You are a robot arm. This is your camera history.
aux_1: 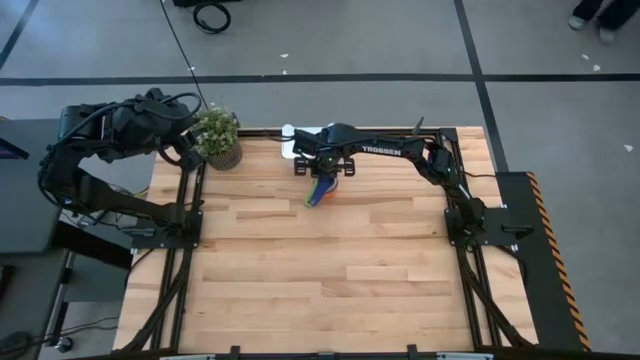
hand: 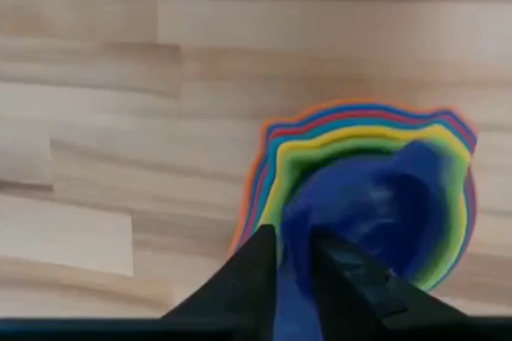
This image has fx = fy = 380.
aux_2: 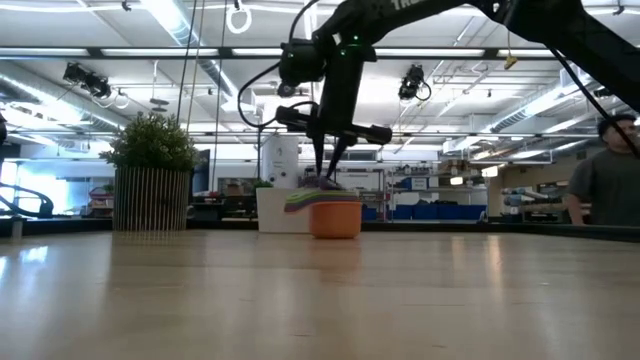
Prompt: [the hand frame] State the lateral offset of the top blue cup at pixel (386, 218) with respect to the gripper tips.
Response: Right: 2.8 centimetres.

